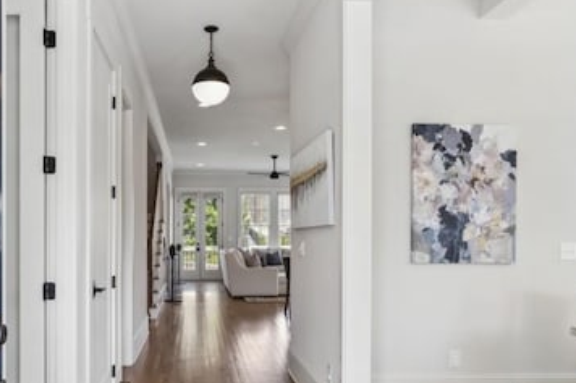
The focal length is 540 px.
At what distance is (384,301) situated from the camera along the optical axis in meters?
3.74

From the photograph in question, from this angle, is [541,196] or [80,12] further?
[541,196]

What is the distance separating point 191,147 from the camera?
9.93 m

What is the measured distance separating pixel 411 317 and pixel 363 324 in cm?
91

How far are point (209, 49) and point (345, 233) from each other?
2540 mm

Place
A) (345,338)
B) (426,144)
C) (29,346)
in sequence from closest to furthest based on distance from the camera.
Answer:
(29,346)
(345,338)
(426,144)

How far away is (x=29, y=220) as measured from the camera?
2357mm

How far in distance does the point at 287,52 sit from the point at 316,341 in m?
2.56

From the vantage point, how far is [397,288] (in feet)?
12.4

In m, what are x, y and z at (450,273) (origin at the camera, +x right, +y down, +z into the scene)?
(1.09, 0.57, 3.85)

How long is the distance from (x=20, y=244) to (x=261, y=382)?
2463 mm

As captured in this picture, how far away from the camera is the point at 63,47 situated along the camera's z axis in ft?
8.04

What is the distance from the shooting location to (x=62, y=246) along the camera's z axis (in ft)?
7.79

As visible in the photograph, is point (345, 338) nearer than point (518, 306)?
Yes

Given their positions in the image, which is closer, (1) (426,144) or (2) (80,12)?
(2) (80,12)

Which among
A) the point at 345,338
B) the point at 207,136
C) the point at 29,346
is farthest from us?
the point at 207,136

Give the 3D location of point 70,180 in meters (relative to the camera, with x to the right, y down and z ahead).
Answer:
(-1.02, -0.05, 2.41)

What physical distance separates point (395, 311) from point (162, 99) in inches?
160

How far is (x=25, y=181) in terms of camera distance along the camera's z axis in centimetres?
236

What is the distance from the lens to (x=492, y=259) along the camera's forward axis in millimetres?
3878

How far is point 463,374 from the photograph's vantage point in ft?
12.5

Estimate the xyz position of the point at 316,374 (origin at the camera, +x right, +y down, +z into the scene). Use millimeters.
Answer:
(180, 1228, 3603)

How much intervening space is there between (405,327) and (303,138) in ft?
5.10
